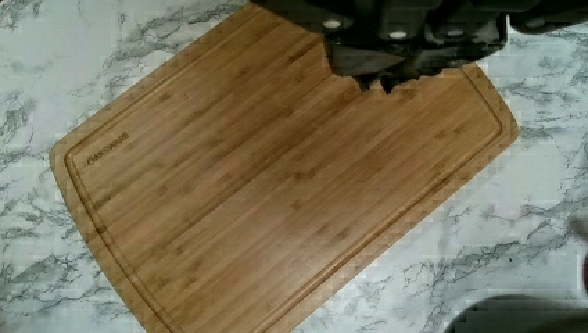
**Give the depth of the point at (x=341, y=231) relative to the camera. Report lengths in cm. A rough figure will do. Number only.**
42

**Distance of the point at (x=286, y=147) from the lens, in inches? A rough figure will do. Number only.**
17

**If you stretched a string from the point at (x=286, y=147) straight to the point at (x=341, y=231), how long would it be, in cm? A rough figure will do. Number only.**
10

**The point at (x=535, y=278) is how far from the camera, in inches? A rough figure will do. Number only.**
17

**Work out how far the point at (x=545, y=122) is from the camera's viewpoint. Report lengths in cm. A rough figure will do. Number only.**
45

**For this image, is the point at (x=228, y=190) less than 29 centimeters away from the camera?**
No

